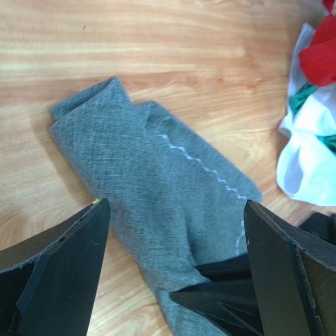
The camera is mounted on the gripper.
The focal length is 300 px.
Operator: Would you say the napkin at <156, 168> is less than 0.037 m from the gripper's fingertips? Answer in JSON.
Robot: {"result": false}
